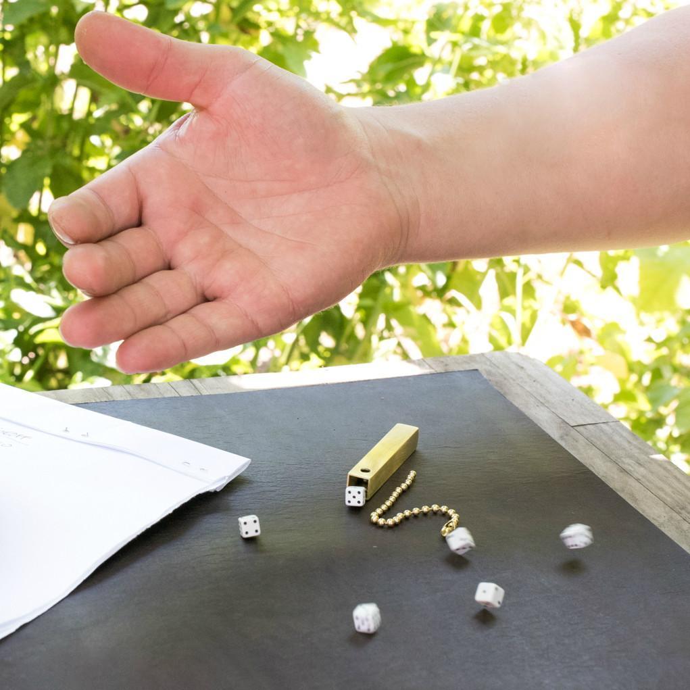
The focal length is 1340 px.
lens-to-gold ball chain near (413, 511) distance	34.0 cm.
